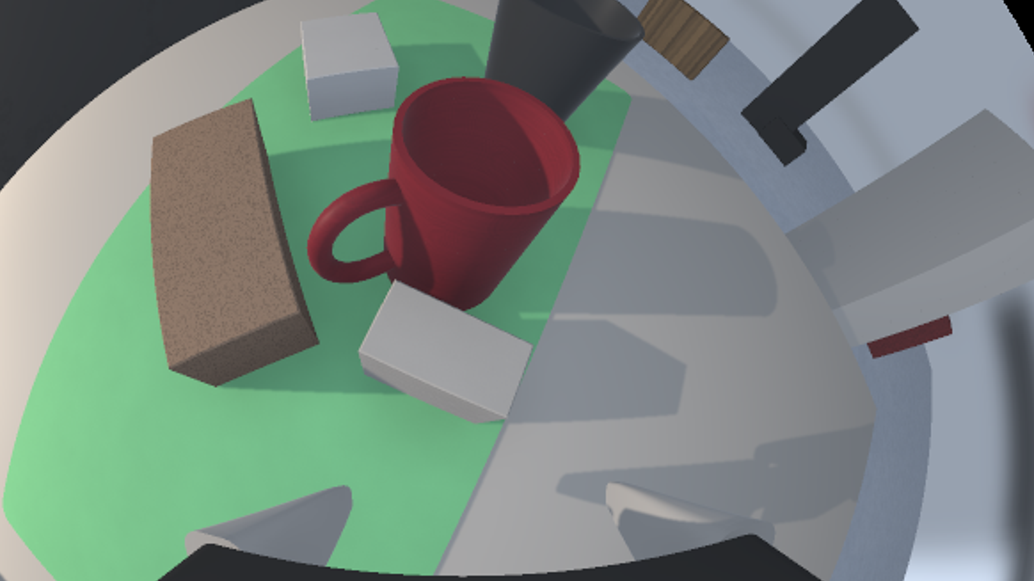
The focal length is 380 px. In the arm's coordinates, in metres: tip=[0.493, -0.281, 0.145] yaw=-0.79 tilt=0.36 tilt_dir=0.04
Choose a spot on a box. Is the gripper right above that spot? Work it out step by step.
Box: pixel (445, 356)
Going straight down, the gripper lands at: (450, 482)
Offset right in the image ~ -0.011 m
Offset up in the image ~ 0.053 m
Image right, in the arm's axes = (cos(yaw), sin(yaw)) = (cos(-0.79), sin(-0.79)) = (0.704, -0.710)
Image up, in the arm's axes = (-sin(yaw), cos(yaw)) = (0.710, 0.704)
Move = offset right * image right + offset up * image up = -0.011 * (0.704, -0.710) + 0.053 * (0.710, 0.704) = (0.030, 0.045) m
Goal = tip + move = (0.493, -0.281) + (0.030, 0.045) = (0.523, -0.236) m
Distance to move = sqrt(0.030**2 + 0.045**2) = 0.054 m
Lined up (within 0.02 m)? 0.054 >= 0.02, so no
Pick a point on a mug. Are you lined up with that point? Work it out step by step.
Mug: pixel (471, 160)
Going straight down, the gripper lands at: (450, 482)
Offset right in the image ~ 0.001 m
Offset up in the image ~ 0.152 m
Image right, in the arm's axes = (cos(yaw), sin(yaw)) = (cos(-0.79), sin(-0.79)) = (0.704, -0.710)
Image up, in the arm's axes = (-sin(yaw), cos(yaw)) = (0.710, 0.704)
Move = offset right * image right + offset up * image up = 0.001 * (0.704, -0.710) + 0.152 * (0.710, 0.704) = (0.109, 0.106) m
Goal = tip + move = (0.493, -0.281) + (0.109, 0.106) = (0.602, -0.175) m
Distance to move = sqrt(0.109**2 + 0.106**2) = 0.152 m
Lined up (within 0.02 m)? 0.152 >= 0.02, so no
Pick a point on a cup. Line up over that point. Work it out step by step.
Cup: pixel (553, 41)
Going straight down, the gripper lands at: (450, 482)
Offset right in the image ~ 0.036 m
Offset up in the image ~ 0.217 m
Image right, in the arm's axes = (cos(yaw), sin(yaw)) = (cos(-0.79), sin(-0.79)) = (0.704, -0.710)
Image up, in the arm's axes = (-sin(yaw), cos(yaw)) = (0.710, 0.704)
Move = offset right * image right + offset up * image up = 0.036 * (0.704, -0.710) + 0.217 * (0.710, 0.704) = (0.179, 0.127) m
Goal = tip + move = (0.493, -0.281) + (0.179, 0.127) = (0.672, -0.154) m
Distance to move = sqrt(0.179**2 + 0.127**2) = 0.219 m
Lined up before the move (within 0.02 m)? 0.219 >= 0.02, so no
